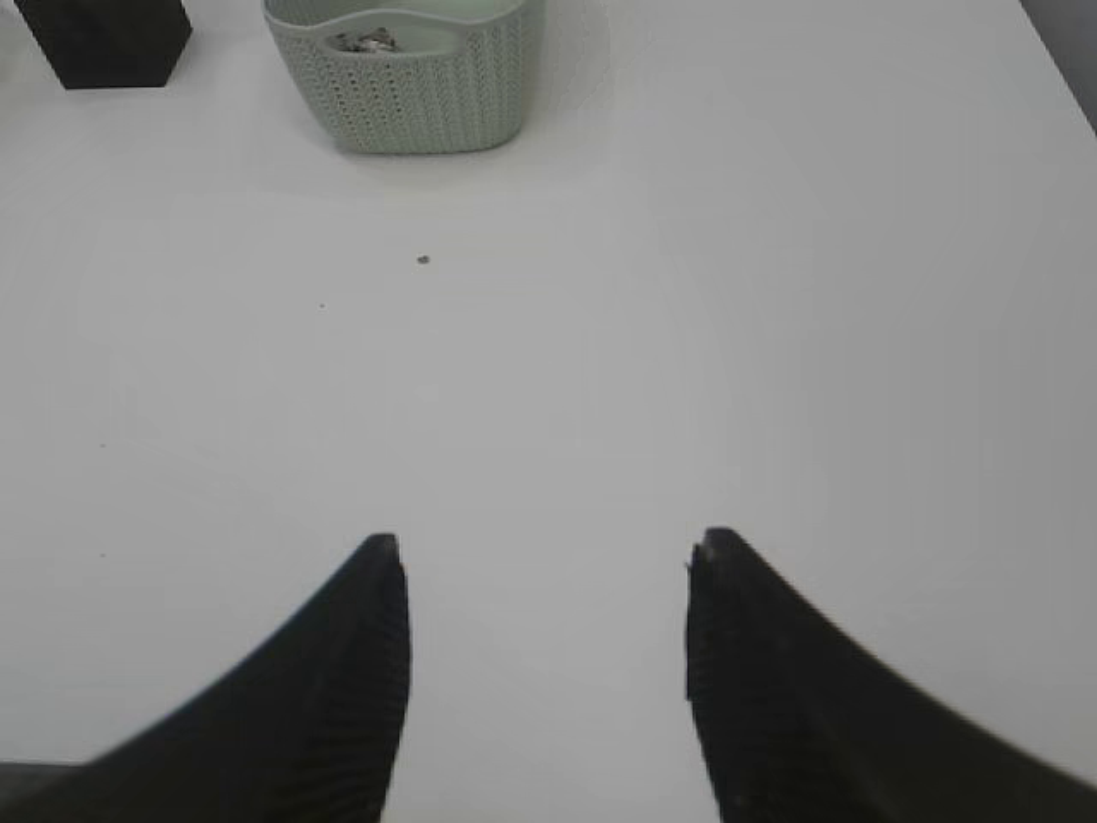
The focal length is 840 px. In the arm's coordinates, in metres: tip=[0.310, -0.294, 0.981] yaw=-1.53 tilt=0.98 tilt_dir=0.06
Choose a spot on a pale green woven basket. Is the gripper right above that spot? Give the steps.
Pale green woven basket: at (443, 95)
Where the gripper would land: (558, 762)
Offset right in the image ≈ -0.054 m
Offset up in the image ≈ 0.338 m
Image right, in the arm's axes = (cos(yaw), sin(yaw)) = (cos(-1.53), sin(-1.53)) = (0.041, -0.999)
Image up, in the arm's axes = (-sin(yaw), cos(yaw)) = (0.999, 0.041)
Move = offset right × image right + offset up × image up = -0.054 × (0.041, -0.999) + 0.338 × (0.999, 0.041) = (0.335, 0.068) m
New position = tip + move = (0.310, -0.294) + (0.335, 0.068) = (0.645, -0.226) m
Distance to move = √(0.335² + 0.068²) = 0.342 m
Lined up (within 0.02 m)? 0.342 ≥ 0.02, so no
